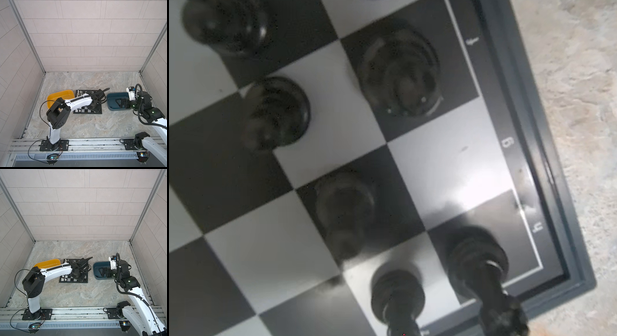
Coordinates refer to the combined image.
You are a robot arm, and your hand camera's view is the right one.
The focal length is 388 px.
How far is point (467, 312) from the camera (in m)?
0.123
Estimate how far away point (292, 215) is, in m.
0.107
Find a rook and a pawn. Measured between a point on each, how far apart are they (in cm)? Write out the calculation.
Rook: pixel (479, 261), depth ≈ 11.0 cm
Pawn: pixel (397, 296), depth ≈ 11.3 cm
Offset in the image plane ≈ 2.5 cm
Depth offset = 11.3 - 11.0 = 0.3 cm
Distance = √(offset in the image plane² + depth offset²) = √(2.5² + 0.3²) = 2.5 cm
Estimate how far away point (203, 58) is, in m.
0.093
